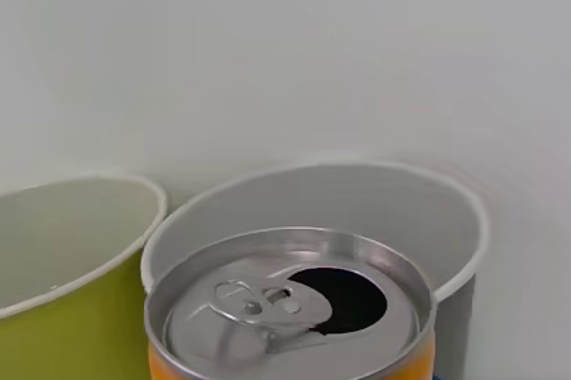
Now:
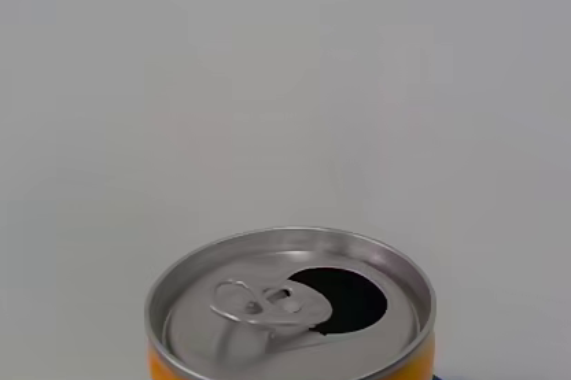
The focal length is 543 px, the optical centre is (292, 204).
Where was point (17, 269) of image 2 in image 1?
[23, 40]
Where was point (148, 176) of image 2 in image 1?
out of view
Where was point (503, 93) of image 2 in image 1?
out of view
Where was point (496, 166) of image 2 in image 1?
out of view
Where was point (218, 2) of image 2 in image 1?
out of view
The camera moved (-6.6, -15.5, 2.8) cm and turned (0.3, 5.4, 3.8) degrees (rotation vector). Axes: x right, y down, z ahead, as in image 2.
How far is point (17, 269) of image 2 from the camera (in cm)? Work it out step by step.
Same point in image 1: (23, 40)
Lens distortion: small
With the camera's turn undone = (23, 40) rotated by (-0.3, -5.4, -3.8) degrees = (-55, 55)
Parallax in y = 55 - 269 = -214 px
Pixels from centre = 55 - 204 = -149 px
Depth = (focal length · move down - pixels from centre · move ahead) / parallax = (543 · (-15.5) - (-149) · 2.8) / (-214) = (-8416.5 - (-417.2)) / (-214) = -7999.3 / (-214) = 37.4 cm
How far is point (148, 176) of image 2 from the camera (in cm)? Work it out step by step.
Same point in image 1: out of view, so can't triangulate
Depth by eye ≈ 33.4 cm
